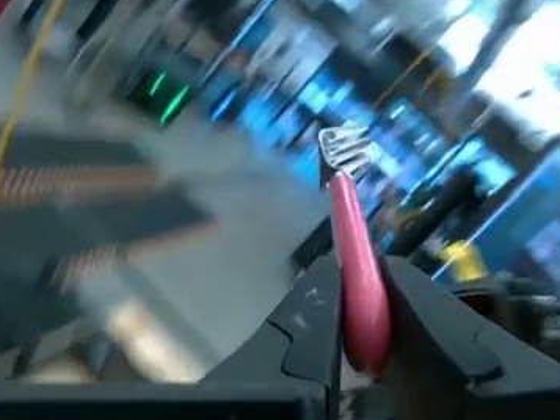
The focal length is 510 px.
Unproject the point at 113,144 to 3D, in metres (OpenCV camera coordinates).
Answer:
(-1.210, -0.479, 3.781)

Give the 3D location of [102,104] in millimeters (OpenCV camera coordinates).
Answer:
(-1470, -885, 4300)

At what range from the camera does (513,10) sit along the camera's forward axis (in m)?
2.73

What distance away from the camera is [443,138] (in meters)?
4.80

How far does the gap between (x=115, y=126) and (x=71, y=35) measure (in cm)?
100.6

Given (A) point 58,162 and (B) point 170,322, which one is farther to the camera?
(A) point 58,162

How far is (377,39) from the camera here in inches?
201.64

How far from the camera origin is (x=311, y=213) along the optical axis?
5.95 metres

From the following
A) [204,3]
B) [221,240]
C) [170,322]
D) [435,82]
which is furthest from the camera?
[204,3]

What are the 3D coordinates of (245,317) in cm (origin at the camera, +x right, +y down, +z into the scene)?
(-20.1, 64.3, 307.8)

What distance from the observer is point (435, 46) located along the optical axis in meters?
4.89

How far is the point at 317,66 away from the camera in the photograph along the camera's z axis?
531.0cm

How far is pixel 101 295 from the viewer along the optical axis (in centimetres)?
230.1

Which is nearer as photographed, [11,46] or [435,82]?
[11,46]

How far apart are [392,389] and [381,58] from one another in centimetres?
538.7

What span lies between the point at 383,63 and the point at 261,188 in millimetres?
1832

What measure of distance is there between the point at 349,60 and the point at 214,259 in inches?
112.97

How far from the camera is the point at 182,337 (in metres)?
2.48

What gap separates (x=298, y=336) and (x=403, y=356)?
19 mm

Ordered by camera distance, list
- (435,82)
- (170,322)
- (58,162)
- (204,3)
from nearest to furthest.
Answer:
(170,322)
(58,162)
(435,82)
(204,3)

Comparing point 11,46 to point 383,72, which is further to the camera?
point 383,72

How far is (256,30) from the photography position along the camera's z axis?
531.2cm

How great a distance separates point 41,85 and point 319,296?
13.498 ft
